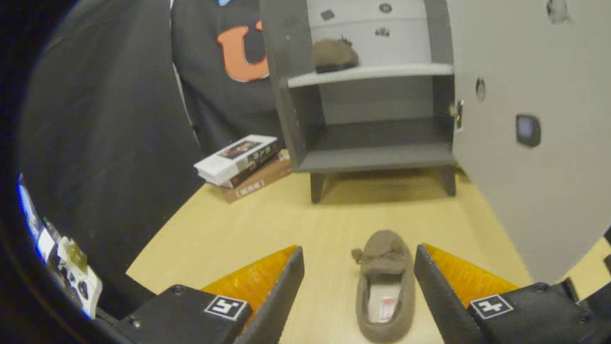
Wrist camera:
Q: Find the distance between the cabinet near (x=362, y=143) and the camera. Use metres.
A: 0.554 meters.
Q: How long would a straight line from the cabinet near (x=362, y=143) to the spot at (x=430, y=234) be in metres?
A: 0.294 meters.
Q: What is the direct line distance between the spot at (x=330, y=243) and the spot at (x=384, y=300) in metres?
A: 0.180 meters.
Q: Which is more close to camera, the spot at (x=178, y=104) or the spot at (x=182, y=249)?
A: The spot at (x=182, y=249).
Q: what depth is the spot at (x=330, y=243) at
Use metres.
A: 0.432 meters.
